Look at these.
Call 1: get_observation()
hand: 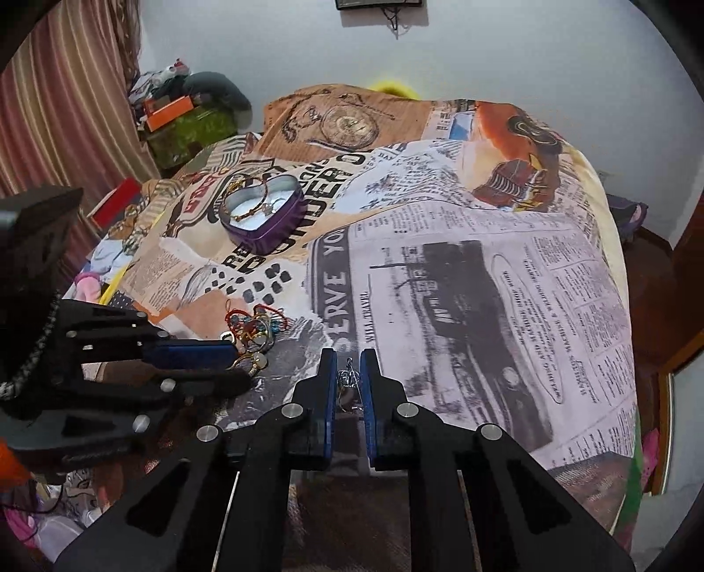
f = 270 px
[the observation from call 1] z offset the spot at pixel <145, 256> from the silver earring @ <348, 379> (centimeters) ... 15.7
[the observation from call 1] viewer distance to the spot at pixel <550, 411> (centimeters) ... 11.6
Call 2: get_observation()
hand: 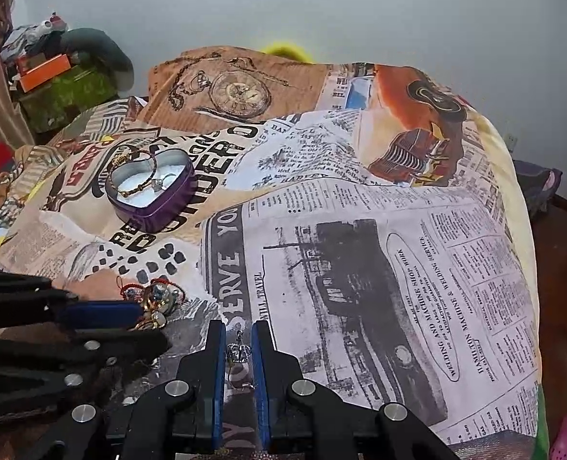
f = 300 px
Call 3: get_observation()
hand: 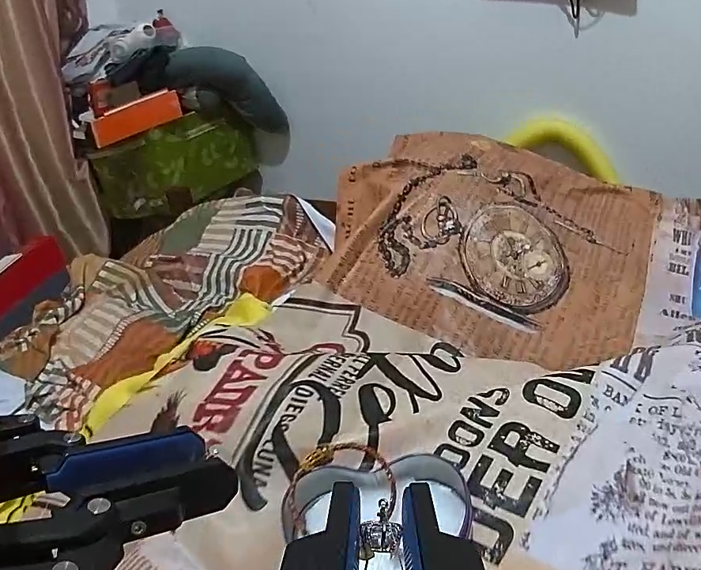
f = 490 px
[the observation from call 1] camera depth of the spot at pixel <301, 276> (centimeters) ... 19.3
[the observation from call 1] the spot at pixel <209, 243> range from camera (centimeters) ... 30.2
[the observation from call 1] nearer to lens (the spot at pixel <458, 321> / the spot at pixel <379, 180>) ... spot at pixel <458, 321>
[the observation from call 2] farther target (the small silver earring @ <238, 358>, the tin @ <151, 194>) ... tin
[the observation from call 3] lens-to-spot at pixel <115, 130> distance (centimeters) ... 132.3
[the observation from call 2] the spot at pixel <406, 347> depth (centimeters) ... 16.9
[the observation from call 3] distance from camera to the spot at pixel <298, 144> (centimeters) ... 168.8
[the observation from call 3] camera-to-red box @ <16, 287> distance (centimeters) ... 98.0
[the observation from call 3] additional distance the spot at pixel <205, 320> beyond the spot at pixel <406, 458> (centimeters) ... 58.9
